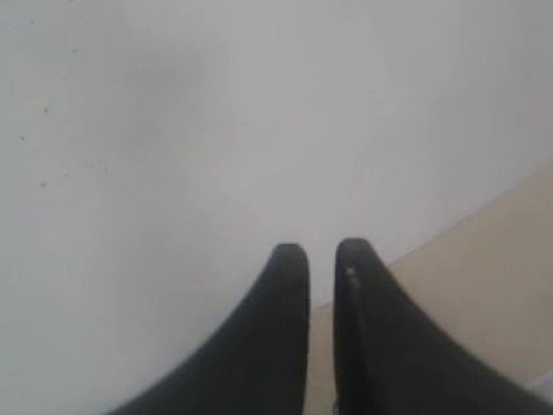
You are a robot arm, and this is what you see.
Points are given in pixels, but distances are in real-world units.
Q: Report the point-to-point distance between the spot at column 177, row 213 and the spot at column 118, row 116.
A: 12.0 centimeters
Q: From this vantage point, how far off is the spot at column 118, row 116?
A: 62.6 centimeters
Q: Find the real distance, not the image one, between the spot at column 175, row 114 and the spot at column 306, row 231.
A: 21.5 centimeters
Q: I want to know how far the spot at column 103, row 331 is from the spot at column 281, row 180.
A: 23.9 centimeters
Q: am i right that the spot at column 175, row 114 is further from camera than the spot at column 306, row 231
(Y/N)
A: N
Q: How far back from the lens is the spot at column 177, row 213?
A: 68.3 centimeters
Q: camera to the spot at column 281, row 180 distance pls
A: 72.6 centimeters
